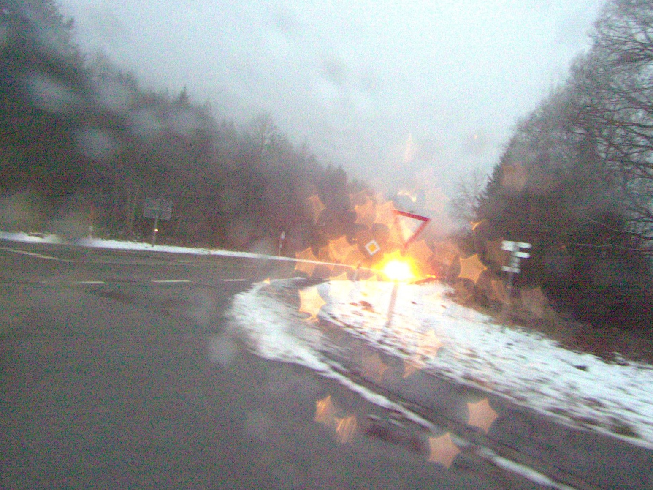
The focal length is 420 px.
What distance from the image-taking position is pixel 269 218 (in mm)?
59296

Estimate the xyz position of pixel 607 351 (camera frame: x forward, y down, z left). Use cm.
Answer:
(1029, 269, -736)

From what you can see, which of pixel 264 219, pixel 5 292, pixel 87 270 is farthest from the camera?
pixel 264 219

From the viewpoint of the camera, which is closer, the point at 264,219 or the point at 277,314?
the point at 277,314

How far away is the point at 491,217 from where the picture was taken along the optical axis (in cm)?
2370

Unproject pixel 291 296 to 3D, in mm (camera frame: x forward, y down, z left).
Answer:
(12111, 1439, 983)

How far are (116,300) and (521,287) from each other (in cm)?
2807

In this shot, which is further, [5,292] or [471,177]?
[471,177]

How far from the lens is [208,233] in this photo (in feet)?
165

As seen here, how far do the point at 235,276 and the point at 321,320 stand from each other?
8.31 m

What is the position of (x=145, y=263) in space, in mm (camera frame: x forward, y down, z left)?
(16793, 705, 6985)

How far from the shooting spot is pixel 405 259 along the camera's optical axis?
33.7ft

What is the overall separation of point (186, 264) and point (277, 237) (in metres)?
41.3

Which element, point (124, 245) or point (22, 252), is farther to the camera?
point (124, 245)

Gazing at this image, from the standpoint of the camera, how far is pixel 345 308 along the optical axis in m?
10.6

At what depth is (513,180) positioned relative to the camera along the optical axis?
23.2 m

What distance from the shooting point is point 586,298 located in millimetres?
24902

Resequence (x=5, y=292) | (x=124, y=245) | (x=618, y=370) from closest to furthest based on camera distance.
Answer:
(x=5, y=292) < (x=618, y=370) < (x=124, y=245)

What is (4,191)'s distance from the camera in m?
31.0

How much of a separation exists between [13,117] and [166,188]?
18.1 metres

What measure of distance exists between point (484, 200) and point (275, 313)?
19513 millimetres

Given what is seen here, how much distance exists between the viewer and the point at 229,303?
32.7 feet

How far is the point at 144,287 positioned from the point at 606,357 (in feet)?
38.8
